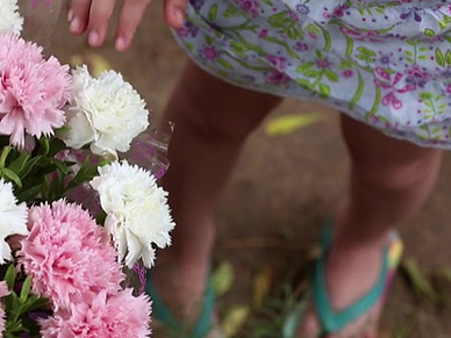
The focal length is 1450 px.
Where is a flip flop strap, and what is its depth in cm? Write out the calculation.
Position in the image: (351, 310)
Edge pixels: (316, 309), (385, 280)
Apparent size = √((385 − 316)² + (309 − 280)²) = 75 px
Real size ≈ 5.7 cm
Depth = focal length × real size ÷ apparent size = 1450 × 5.7 ÷ 75 = 110.2 cm
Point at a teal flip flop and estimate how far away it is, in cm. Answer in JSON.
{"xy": [324, 302], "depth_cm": 111.6}
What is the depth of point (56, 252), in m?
0.709
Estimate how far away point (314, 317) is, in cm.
112.1
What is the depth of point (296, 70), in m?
0.896
